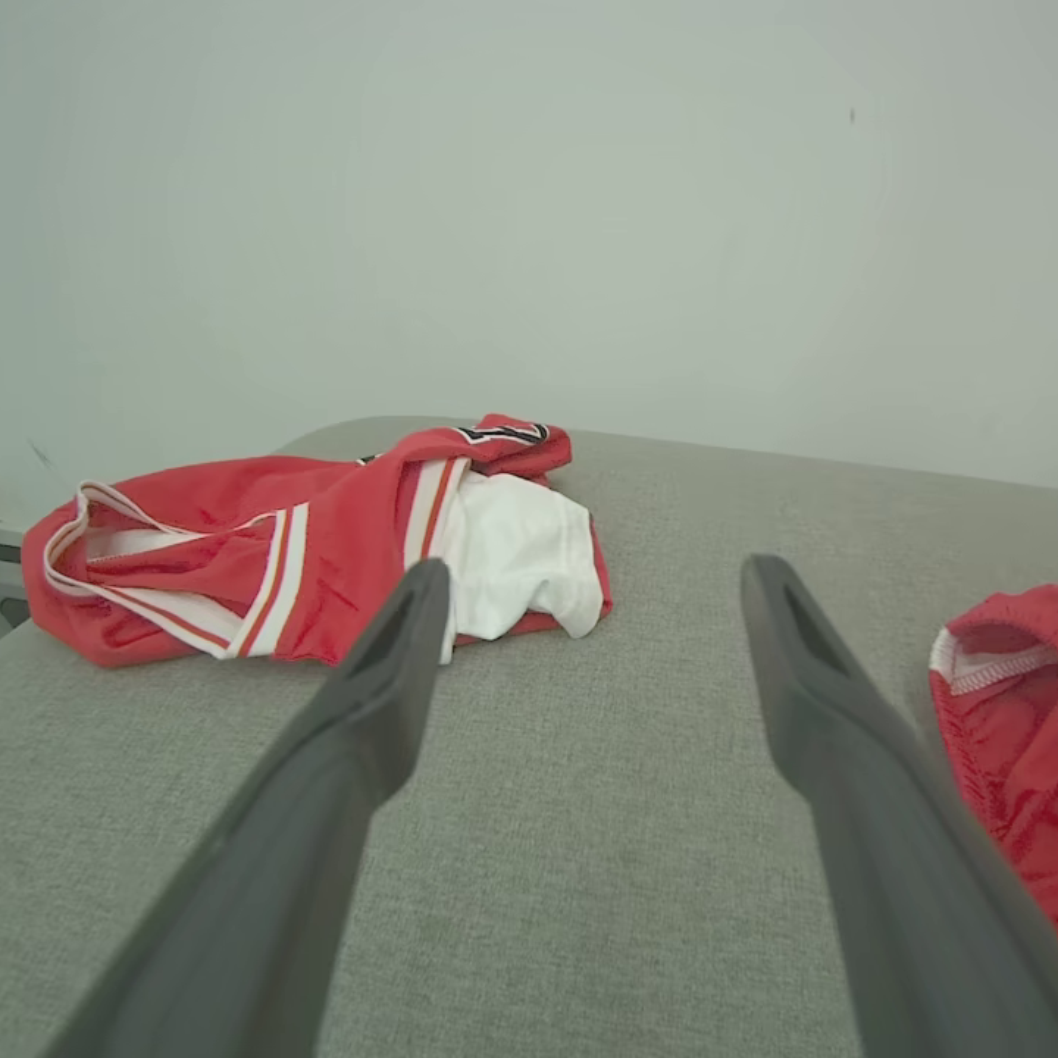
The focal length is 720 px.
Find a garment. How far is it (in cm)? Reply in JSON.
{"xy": [229, 560], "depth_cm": 30.8}
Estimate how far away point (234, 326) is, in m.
0.737
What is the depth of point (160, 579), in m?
0.305
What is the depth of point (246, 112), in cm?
64.2
